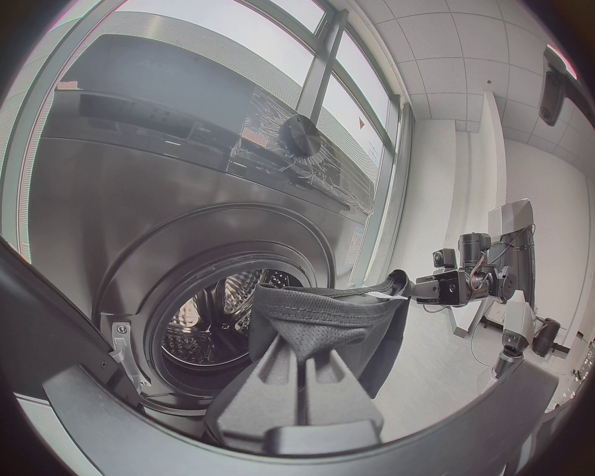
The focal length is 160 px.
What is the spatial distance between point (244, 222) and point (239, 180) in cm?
5.0

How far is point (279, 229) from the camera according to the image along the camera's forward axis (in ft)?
0.76

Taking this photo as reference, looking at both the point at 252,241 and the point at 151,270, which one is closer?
the point at 151,270

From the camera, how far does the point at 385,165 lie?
188.2 cm

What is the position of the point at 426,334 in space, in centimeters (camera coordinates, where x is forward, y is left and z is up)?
(108.9, -118.6, -88.6)

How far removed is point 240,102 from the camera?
13.2cm

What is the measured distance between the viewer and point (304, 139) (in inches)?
7.35

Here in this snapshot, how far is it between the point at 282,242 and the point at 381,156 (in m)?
2.26

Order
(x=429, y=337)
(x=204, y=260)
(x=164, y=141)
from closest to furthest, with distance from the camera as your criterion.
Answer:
(x=164, y=141)
(x=204, y=260)
(x=429, y=337)

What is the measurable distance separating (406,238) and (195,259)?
249.0 centimetres

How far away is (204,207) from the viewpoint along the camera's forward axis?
0.15m

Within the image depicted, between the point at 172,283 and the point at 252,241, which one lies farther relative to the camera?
the point at 252,241

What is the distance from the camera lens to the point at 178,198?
0.418ft

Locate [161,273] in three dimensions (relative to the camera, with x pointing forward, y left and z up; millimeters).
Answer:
(136, 144, -37)

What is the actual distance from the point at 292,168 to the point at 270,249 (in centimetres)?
11.6

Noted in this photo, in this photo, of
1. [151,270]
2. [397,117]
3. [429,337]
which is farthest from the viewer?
[397,117]

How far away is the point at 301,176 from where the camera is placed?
0.21m

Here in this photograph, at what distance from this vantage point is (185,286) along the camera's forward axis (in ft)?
0.51

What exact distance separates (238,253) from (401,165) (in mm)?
2512

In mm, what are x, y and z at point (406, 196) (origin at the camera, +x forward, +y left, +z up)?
(2023, -1584, 611)

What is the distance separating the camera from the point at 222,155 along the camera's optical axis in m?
0.14

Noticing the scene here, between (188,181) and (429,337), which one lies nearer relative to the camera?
(188,181)

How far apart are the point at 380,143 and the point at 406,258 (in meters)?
1.62
